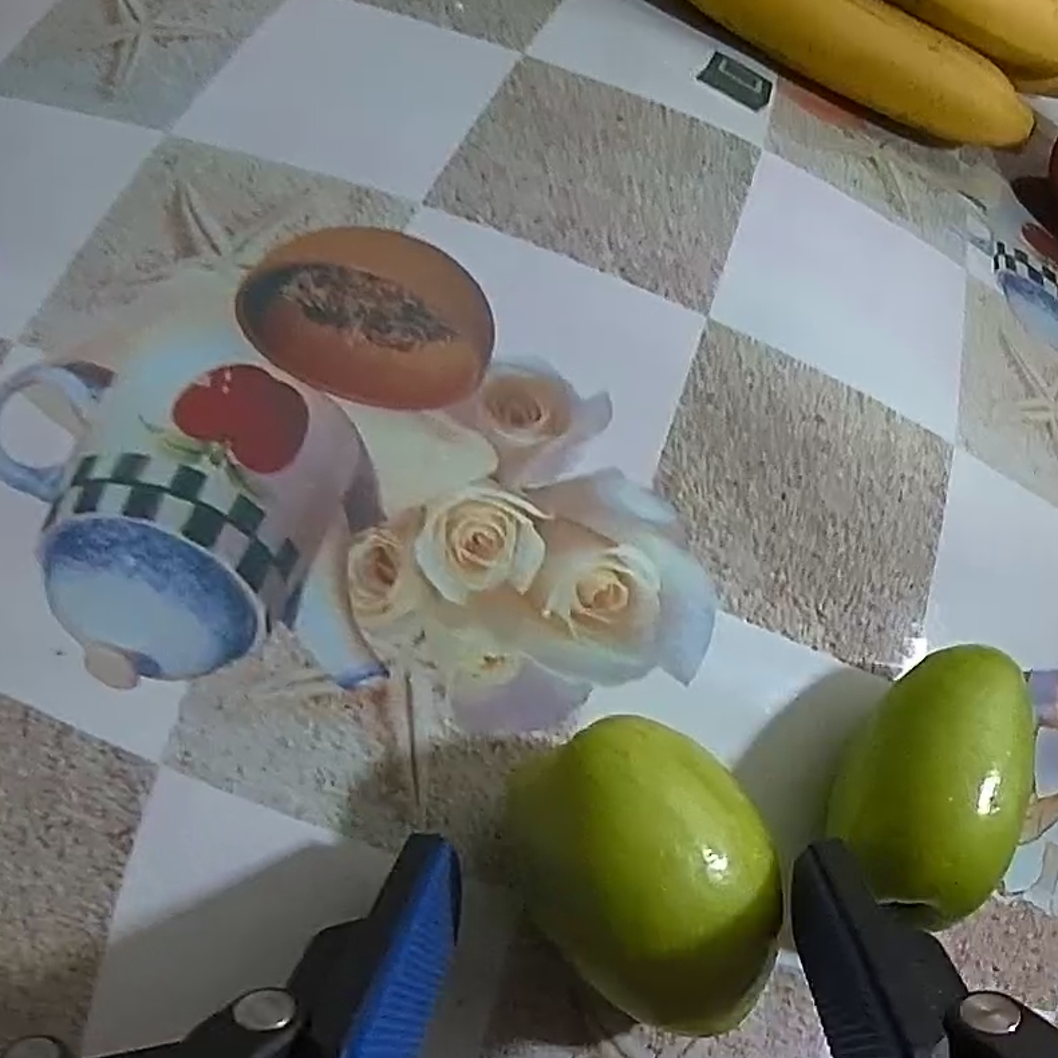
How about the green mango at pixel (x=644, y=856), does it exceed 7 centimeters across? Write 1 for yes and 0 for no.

0

